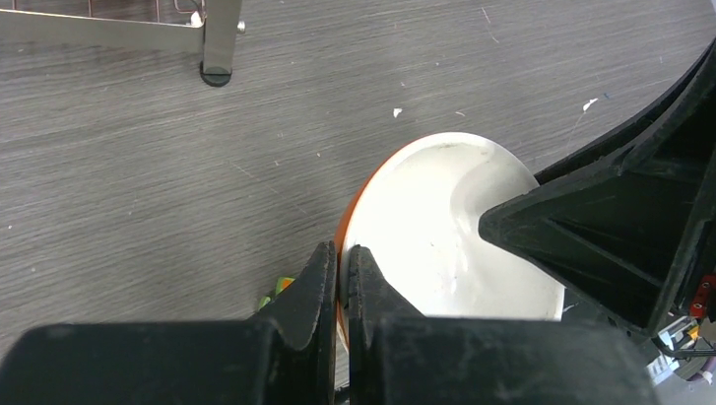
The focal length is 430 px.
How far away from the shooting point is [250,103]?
324 mm

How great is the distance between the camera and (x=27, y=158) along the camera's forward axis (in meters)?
0.265

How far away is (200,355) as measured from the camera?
0.106 feet

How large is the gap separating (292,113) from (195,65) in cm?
7.9

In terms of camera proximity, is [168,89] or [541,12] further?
[541,12]

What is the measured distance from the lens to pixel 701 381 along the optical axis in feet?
1.470

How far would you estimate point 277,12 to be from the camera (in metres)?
0.345

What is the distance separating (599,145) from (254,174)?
0.225 meters

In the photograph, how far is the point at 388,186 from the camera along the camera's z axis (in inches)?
6.69

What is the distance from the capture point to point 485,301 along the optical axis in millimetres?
205

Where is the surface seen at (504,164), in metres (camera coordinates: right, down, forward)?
(0.064, -0.017, 0.188)

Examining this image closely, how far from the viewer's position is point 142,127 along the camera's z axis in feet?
0.962

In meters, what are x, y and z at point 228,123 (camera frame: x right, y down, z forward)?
(-0.097, -0.059, 0.316)

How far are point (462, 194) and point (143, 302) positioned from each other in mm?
217

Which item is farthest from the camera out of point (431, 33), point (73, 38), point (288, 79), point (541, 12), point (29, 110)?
point (541, 12)

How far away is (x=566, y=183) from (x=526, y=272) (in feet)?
0.191

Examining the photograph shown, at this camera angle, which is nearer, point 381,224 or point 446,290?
point 381,224

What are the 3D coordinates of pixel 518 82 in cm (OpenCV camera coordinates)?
(15.9, -12.0, 42.7)

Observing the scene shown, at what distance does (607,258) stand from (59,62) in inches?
13.40

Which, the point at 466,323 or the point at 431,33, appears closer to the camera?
the point at 466,323

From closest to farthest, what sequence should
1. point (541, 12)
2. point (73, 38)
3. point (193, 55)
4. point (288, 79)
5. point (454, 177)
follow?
point (454, 177) → point (73, 38) → point (193, 55) → point (288, 79) → point (541, 12)

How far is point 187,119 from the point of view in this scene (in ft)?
1.001

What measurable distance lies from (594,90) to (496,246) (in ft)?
1.167
